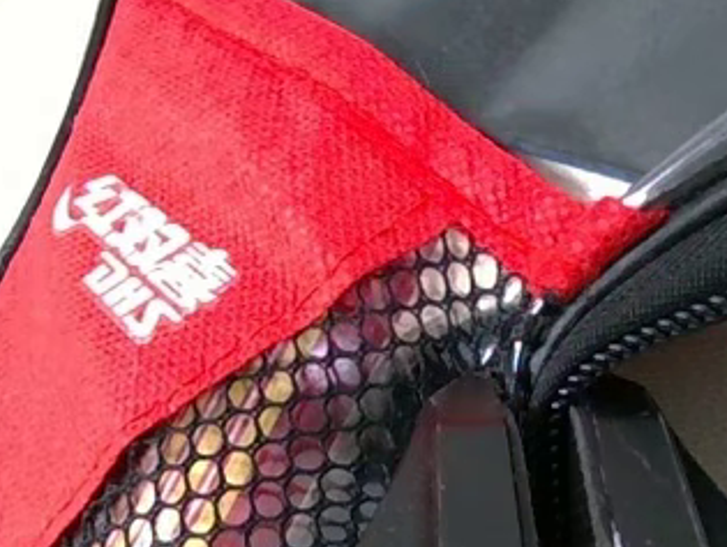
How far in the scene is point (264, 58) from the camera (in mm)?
120

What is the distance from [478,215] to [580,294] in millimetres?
16

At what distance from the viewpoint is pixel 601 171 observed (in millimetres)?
96

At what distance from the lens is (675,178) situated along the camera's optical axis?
0.079m

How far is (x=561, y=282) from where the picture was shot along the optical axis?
8.5 centimetres

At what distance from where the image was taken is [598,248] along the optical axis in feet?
0.270

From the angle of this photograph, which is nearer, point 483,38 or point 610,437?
point 610,437

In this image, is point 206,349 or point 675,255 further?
point 206,349

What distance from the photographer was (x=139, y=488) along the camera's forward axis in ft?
0.351

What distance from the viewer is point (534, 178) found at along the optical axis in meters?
0.094

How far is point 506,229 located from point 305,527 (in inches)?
1.49

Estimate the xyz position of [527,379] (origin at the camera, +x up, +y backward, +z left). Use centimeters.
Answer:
(-1.0, -8.4, -1.5)

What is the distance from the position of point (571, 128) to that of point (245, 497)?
5.4cm

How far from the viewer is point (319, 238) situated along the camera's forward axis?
10.3 centimetres

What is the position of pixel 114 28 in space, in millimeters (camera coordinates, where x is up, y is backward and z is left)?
(37, -144, 38)

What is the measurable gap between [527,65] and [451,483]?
56 millimetres

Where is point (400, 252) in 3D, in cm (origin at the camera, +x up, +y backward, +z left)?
(0.2, -9.8, -0.4)

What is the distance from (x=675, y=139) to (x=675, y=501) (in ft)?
0.134

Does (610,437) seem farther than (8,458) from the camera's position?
No

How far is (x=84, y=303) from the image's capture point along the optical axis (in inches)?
4.83

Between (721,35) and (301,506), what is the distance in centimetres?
6.6
